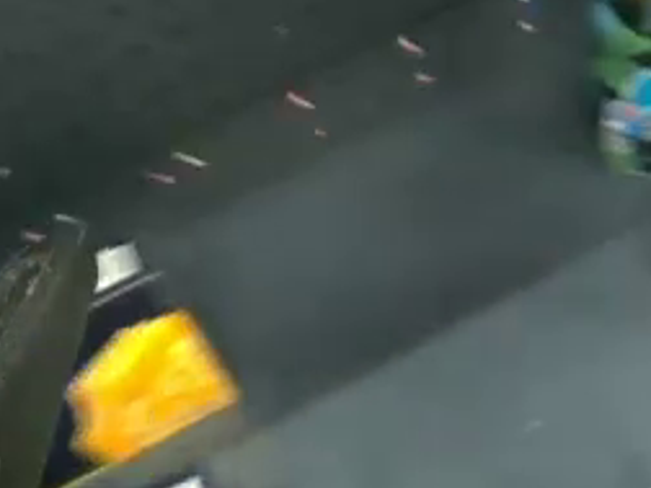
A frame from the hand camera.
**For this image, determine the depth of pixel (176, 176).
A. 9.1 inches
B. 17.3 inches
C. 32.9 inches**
B.

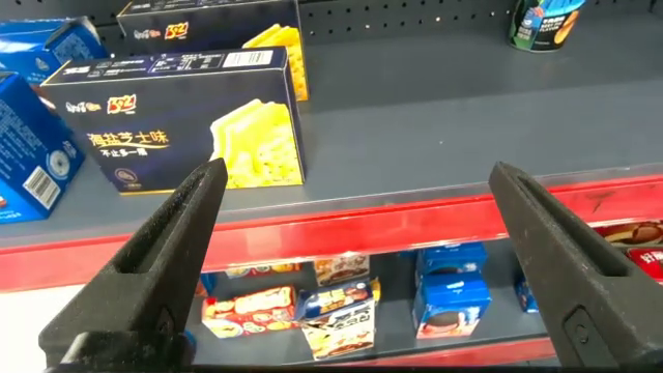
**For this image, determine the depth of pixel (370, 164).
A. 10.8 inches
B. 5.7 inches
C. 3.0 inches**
A.

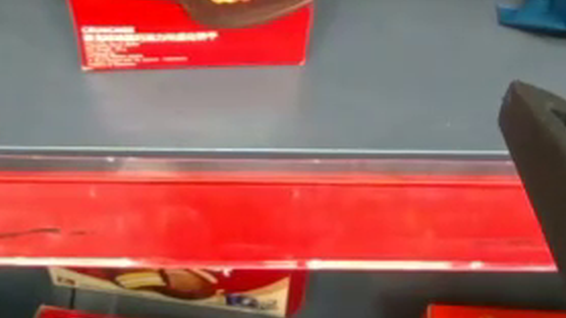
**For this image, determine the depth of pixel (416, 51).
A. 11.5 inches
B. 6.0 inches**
A.

